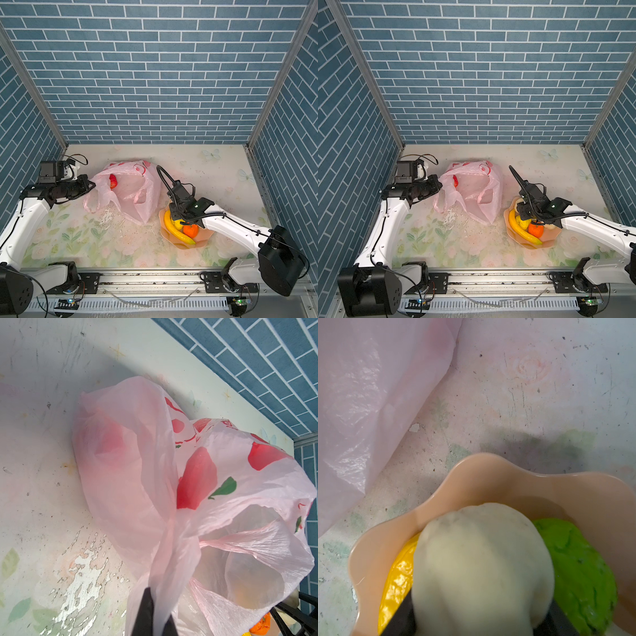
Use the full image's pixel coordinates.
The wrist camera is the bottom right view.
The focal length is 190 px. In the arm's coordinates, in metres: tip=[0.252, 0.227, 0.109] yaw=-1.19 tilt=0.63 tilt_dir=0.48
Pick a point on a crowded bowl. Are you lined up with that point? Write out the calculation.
Crowded bowl: at (610, 496)
Spot straight below the gripper: (480, 544)
Gap right in the image ≈ 0.095 m
Gap up in the image ≈ 0.042 m
Image right, in the arm's axes = (cos(yaw), sin(yaw)) = (cos(-1.19), sin(-1.19)) = (0.372, -0.928)
Image up, in the arm's axes = (-sin(yaw), cos(yaw)) = (0.928, 0.372)
Move = gap right × image right + gap up × image up = 0.095 × (0.372, -0.928) + 0.042 × (0.928, 0.372) = (0.074, -0.073) m
Goal = tip + move = (0.252, 0.227) + (0.074, -0.073) = (0.326, 0.154) m
Length of the move = √(0.074² + (-0.073)²) = 0.104 m
Lined up (within 0.02 m)? 0.104 ≥ 0.02, so no
